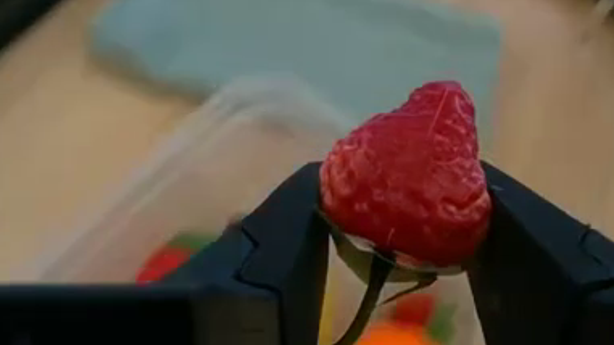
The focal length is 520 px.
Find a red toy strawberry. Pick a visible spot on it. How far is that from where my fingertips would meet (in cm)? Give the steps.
Where the fingertips would meet: pixel (397, 190), depth ≈ 11.0 cm
Red toy strawberry: pixel (405, 187), depth ≈ 8.2 cm
Ahead = object depth - fingertip depth = 8.2 - 11.0 = -2.8 cm
Right of the fingertips ≈ -0.1 cm
Down from the fingertips ≈ -0.5 cm
Distance = √(ahead² + right² + down²) = √((-2.8)² + (-0.1)² + (-0.5)²) = 2.8 cm
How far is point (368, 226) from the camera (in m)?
0.081
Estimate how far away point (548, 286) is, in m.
0.063
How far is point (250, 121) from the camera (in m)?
0.314
